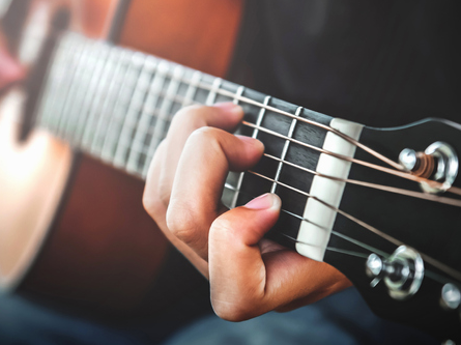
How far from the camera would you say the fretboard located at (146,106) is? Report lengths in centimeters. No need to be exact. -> About 32 cm.
